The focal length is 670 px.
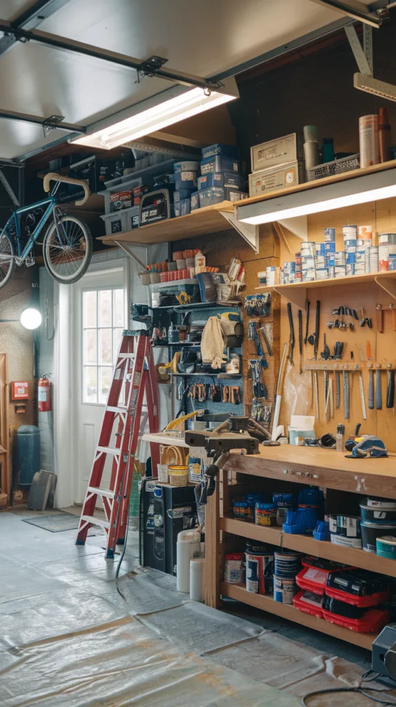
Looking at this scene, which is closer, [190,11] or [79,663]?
[190,11]

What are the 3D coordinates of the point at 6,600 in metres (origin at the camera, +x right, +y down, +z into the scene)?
(-1.19, 1.54, 4.20)

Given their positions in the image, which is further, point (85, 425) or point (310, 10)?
point (85, 425)

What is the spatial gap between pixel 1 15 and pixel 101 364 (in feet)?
14.2

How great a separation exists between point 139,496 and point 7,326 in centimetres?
269

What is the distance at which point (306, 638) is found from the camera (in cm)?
363

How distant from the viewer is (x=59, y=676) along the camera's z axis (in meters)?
3.16

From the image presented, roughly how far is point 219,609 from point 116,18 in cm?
319

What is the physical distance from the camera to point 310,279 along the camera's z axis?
4234 mm

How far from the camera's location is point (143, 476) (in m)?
5.61

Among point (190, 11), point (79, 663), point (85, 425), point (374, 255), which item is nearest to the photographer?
point (190, 11)

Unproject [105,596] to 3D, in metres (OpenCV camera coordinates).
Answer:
(-0.58, 1.52, 4.24)

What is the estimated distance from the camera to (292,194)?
400cm

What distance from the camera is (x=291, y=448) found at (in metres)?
4.20

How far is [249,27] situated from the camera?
289 cm

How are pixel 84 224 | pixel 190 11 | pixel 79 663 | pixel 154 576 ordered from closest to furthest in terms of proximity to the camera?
pixel 190 11 → pixel 79 663 → pixel 154 576 → pixel 84 224

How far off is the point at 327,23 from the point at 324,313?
6.28 feet

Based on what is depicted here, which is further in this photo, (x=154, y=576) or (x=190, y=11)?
(x=154, y=576)

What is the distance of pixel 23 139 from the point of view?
4.21 m

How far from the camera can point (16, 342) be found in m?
7.32

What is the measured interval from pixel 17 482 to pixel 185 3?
18.4 ft

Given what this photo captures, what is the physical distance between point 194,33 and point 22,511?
5.26m

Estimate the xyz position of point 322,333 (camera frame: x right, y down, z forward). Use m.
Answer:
(0.82, -0.13, 4.42)
